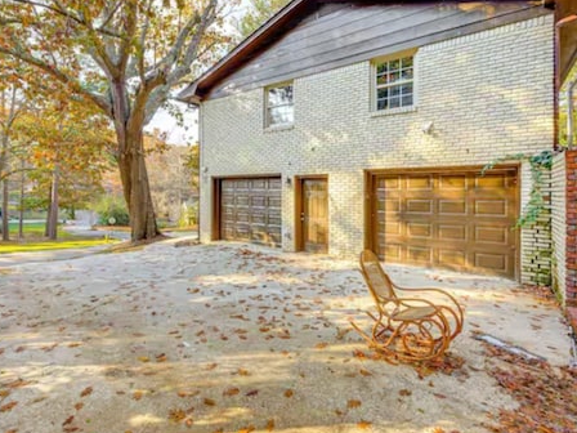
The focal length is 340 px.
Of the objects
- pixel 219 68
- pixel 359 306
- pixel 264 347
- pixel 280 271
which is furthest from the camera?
pixel 219 68

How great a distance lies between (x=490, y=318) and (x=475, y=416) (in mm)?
2572

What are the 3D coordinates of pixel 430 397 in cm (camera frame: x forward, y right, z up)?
(313, 115, -149)

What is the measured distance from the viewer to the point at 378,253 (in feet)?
29.2

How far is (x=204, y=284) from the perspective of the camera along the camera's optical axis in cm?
672

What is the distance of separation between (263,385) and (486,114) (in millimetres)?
6883

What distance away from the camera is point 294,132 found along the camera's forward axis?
9.93 metres

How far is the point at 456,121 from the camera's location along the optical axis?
25.0 ft

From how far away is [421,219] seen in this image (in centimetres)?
826

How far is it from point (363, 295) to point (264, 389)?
10.6ft

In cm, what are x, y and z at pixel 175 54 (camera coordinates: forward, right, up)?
(1061, -374, 534)

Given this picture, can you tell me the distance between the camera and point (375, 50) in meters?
8.42

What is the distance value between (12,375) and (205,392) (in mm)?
1946

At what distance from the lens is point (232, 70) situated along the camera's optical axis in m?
11.3

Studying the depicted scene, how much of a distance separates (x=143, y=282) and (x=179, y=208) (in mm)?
24957

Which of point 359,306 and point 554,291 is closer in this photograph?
point 359,306

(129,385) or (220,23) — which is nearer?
(129,385)

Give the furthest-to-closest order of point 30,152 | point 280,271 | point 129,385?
point 30,152 > point 280,271 > point 129,385

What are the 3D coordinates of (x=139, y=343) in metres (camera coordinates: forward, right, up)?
(3.95, -1.76, -1.48)

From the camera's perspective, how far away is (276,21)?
9.68 m

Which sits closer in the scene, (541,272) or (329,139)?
(541,272)

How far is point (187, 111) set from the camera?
54.2 ft

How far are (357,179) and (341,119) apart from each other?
1.66m
